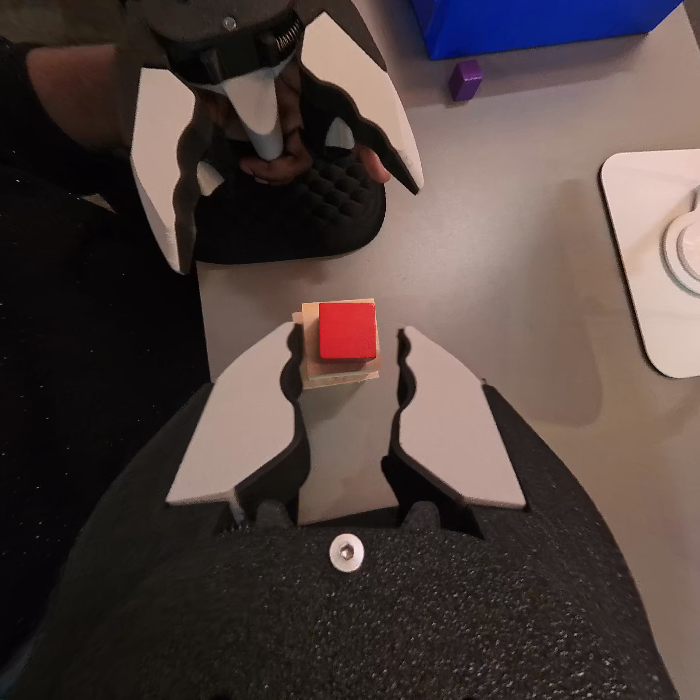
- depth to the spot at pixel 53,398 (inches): 7.6
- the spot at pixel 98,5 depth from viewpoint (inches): 40.3
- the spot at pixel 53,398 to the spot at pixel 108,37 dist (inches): 59.0
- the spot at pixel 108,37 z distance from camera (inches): 39.4
